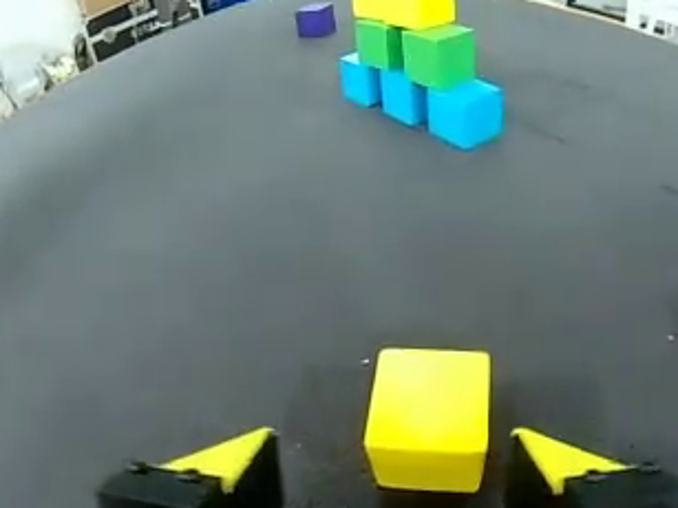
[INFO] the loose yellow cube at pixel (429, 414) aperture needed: 0.029 meters.
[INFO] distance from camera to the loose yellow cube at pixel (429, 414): 0.107 meters.
